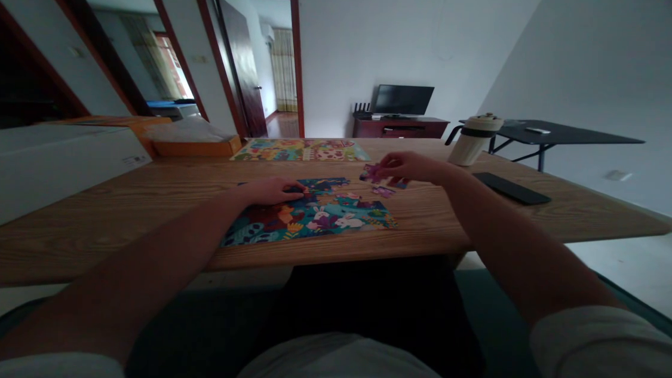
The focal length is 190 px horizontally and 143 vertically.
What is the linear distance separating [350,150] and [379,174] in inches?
15.32

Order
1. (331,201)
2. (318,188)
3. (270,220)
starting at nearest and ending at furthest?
1. (270,220)
2. (331,201)
3. (318,188)

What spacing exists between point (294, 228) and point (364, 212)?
140mm

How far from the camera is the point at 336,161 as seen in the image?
62.4 cm

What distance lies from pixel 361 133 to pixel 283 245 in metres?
2.49

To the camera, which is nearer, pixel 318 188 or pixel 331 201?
pixel 331 201

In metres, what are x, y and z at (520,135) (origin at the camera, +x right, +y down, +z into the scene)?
(1.419, -0.553, 1.487)

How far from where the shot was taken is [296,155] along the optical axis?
658 mm

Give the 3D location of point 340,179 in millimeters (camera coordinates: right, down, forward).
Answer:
(11, -34, 501)

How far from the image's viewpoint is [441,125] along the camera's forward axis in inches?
105.80

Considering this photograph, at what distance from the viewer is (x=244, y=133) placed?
2.68m

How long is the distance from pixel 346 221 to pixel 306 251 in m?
0.10

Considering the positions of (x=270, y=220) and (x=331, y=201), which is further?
(x=331, y=201)

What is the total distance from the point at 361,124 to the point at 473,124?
2.12 m

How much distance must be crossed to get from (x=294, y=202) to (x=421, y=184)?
33.9 cm

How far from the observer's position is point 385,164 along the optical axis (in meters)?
0.39

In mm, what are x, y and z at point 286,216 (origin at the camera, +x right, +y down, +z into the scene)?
(-94, 67, 353)

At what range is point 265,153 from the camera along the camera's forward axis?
25.86 inches

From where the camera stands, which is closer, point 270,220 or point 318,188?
point 270,220

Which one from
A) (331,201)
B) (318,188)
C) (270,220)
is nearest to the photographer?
(270,220)

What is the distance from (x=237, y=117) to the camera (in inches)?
96.07

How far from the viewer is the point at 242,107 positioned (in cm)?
246.8

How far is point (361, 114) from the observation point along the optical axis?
256.4 cm
